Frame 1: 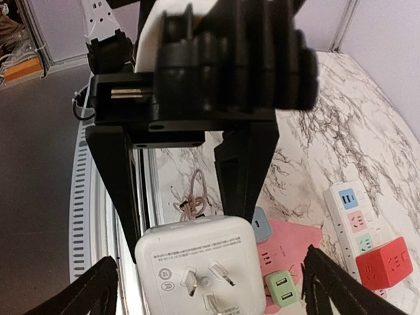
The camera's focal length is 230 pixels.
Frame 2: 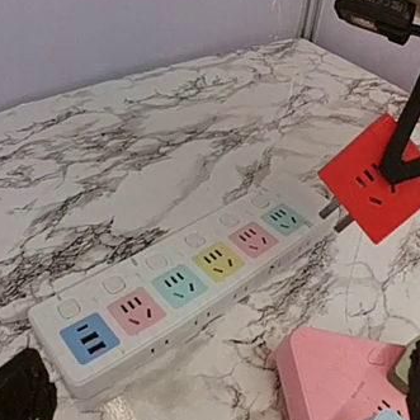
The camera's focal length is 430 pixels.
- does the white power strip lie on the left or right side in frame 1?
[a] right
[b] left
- a
